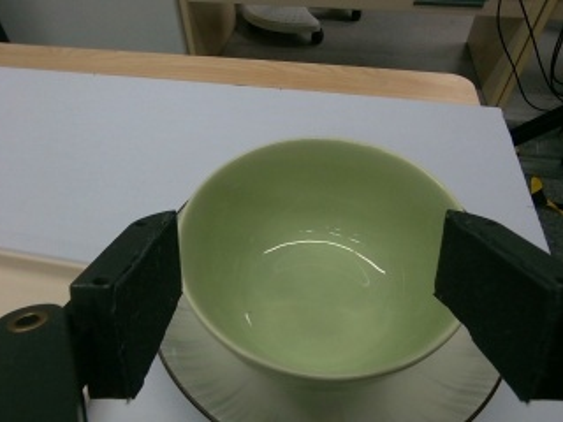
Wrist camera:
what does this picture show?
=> an empty pale green bowl sits on a plate on a white-covered table, with black gripper fingers on either side and some furniture and cables in the background.
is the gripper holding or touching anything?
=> its two black fingers are on either side of a green bowl, but it's not clear if they're actually gripping it.
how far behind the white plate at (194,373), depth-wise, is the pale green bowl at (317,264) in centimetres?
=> Behind the white plate at (194,373), at a greater camera distance, sits the pale green bowl at (317,264), by 4.5 cm.
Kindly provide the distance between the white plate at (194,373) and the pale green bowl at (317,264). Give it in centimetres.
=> The distance of the white plate at (194,373) from the pale green bowl at (317,264) is about 8.4 cm.
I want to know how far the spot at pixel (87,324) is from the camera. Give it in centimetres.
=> The spot at pixel (87,324) sits 6.5 cm from the camera.
